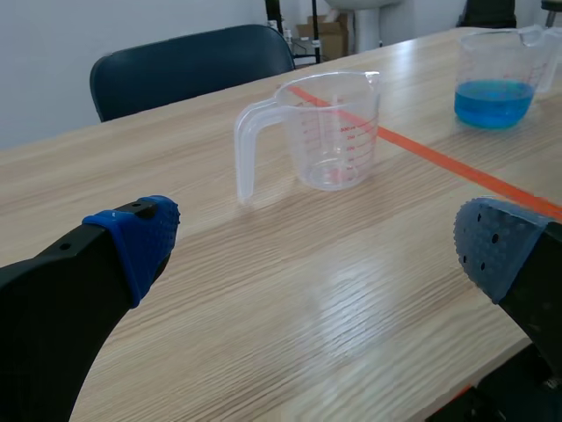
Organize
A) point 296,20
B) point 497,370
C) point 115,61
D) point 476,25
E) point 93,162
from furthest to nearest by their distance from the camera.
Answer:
point 296,20 → point 476,25 → point 115,61 → point 93,162 → point 497,370

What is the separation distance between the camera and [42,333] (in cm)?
6.3

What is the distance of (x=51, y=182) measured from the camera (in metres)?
0.419

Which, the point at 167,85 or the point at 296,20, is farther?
the point at 296,20

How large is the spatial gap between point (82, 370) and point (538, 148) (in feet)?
1.363

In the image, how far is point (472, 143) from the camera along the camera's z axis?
366 mm

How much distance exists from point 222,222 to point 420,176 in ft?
0.623

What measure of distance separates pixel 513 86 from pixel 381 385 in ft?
1.134

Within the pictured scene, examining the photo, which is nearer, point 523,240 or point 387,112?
point 523,240

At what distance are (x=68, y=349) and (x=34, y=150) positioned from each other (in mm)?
566

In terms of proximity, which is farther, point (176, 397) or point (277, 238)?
point (277, 238)

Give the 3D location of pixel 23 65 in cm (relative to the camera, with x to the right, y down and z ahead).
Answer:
(-117.0, -68.1, 153.5)

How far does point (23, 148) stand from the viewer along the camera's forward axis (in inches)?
20.81

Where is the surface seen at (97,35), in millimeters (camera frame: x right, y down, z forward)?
(-901, -880, 1655)

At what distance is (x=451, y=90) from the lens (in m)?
0.501

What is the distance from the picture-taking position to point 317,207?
12.08 inches

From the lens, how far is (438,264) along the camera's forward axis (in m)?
0.235

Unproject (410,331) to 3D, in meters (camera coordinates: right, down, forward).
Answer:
(0.073, 0.065, 0.197)

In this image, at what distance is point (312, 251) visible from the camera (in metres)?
0.262

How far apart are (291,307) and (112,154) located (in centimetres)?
36.6

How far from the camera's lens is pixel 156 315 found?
230 millimetres

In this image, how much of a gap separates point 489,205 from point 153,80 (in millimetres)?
752

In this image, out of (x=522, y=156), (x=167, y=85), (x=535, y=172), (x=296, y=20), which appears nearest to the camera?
(x=535, y=172)
